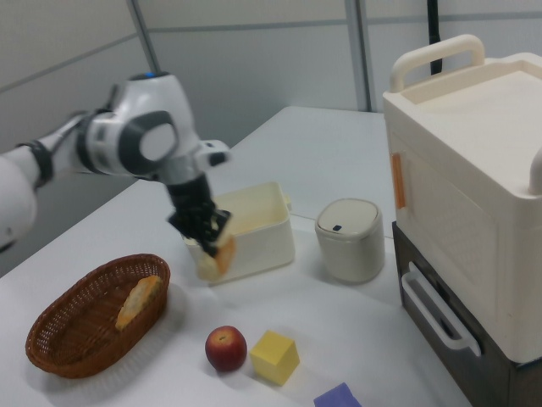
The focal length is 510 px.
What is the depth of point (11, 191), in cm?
57.7
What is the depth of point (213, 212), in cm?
91.6
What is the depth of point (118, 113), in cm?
76.0
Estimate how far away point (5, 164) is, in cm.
59.4
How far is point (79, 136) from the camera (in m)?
0.77
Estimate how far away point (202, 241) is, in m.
0.97
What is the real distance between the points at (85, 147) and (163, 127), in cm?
12.1
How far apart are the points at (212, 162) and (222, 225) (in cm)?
11.7
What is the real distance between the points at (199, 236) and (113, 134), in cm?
28.7
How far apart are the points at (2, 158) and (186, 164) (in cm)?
30.0
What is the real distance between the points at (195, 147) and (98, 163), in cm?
16.0
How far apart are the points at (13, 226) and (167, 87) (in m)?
0.32
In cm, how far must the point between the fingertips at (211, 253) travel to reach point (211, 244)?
3.2
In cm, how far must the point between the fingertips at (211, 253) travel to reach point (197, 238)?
4.8
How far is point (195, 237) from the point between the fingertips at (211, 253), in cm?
5.0
